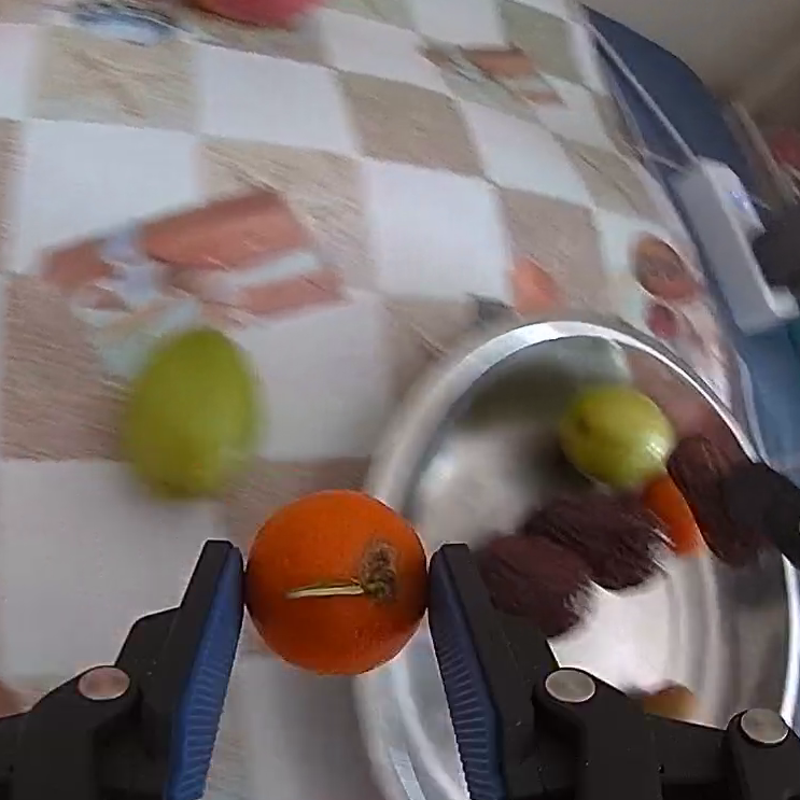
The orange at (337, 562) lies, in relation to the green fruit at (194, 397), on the right side of it in the image.
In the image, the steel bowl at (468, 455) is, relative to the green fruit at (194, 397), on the right.
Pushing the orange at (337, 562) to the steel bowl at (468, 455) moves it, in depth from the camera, farther
